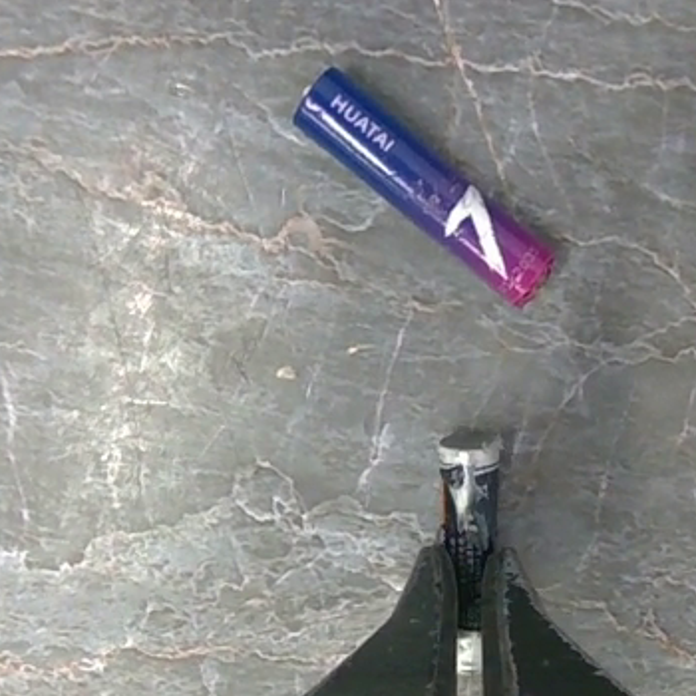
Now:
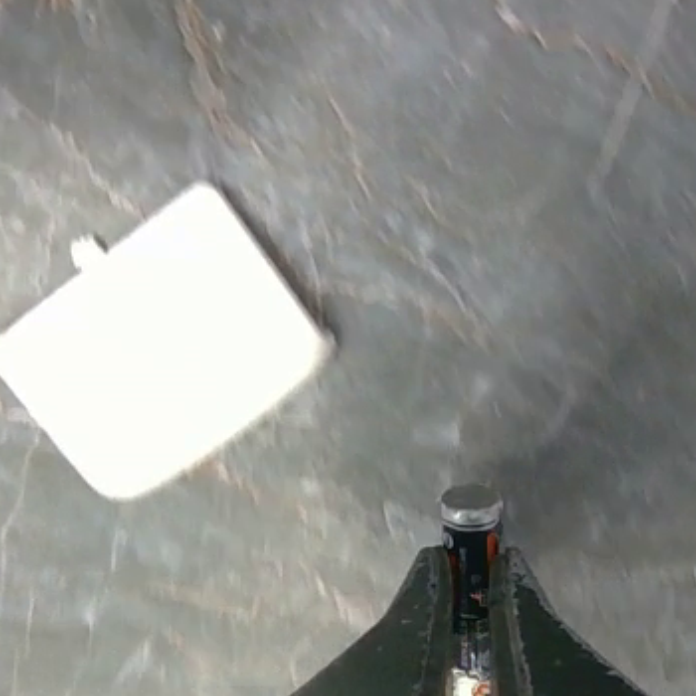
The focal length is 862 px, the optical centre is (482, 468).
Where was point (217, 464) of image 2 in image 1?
out of view
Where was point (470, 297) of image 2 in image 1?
out of view
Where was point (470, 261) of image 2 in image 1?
out of view
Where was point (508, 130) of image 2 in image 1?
out of view
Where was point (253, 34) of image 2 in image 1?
out of view
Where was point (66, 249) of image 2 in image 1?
out of view
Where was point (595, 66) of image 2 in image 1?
out of view
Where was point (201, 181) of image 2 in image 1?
out of view
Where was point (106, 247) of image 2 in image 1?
out of view
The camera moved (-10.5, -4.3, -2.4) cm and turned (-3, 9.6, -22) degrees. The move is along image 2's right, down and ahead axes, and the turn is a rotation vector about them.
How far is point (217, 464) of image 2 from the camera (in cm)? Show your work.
Same point in image 1: out of view, so can't triangulate
Depth by eye: about 15.4 cm
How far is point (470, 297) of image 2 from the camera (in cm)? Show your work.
Same point in image 1: out of view, so can't triangulate
Depth by eye: about 14.4 cm
